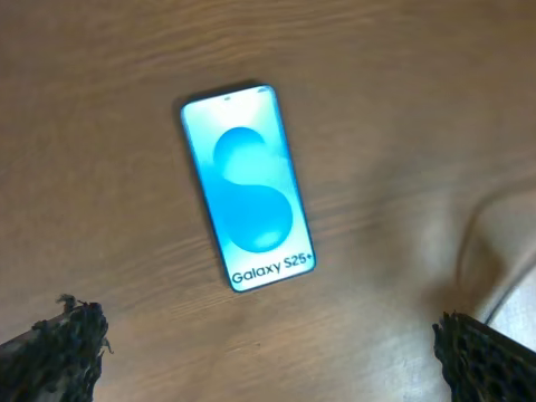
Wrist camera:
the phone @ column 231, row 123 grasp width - 0.08 m
